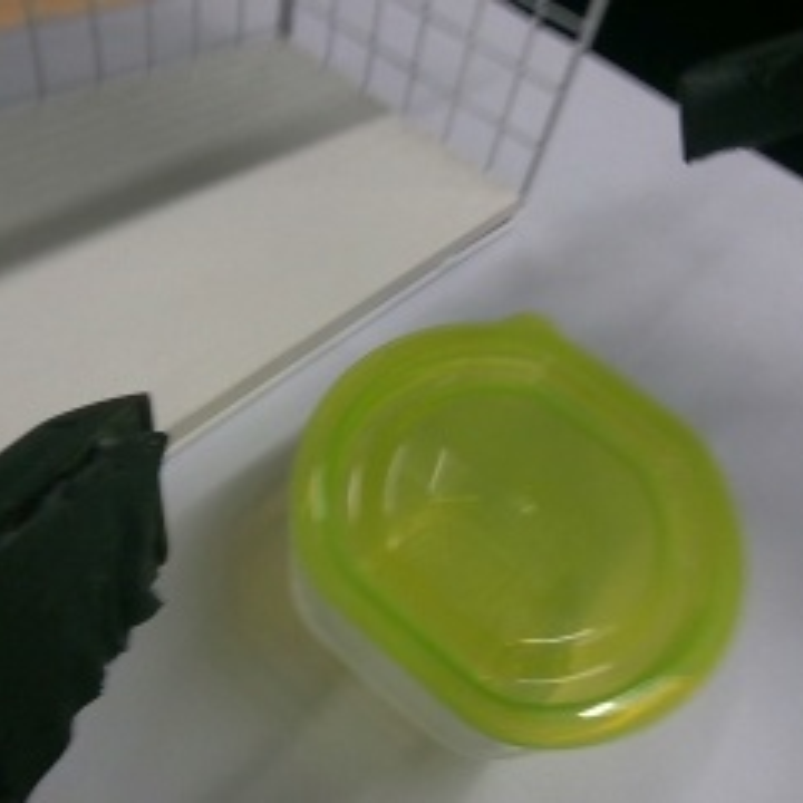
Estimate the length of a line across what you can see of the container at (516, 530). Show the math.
Actual size ≈ 10.0 cm
Edge pixels: (319, 401), (702, 688)
Size in pixels = √((702 - 319)² + (688 - 401)²) = 479 px
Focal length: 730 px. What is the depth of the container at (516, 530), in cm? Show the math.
Depth = focal length × actual size / size in pixels = 730 × 10.0 / 479 = 15.2 cm
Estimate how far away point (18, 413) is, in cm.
19.6
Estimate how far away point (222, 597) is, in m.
0.195
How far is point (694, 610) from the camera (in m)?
0.159
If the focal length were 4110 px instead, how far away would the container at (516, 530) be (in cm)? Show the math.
Depth = focal length × actual size / size in pixels = 4110 × 10.0 / 479 = 85.8 cm
